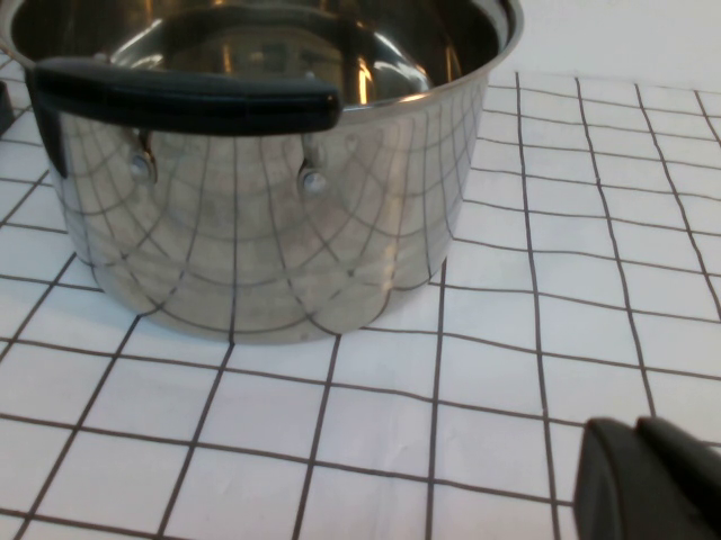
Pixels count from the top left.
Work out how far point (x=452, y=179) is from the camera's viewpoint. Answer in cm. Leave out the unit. 30.9
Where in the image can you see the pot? (x=260, y=181)
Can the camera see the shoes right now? no
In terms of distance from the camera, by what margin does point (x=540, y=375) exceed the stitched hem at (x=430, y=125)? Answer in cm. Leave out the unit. can't see any stitched hem
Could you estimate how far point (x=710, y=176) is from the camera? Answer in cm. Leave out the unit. 44.2
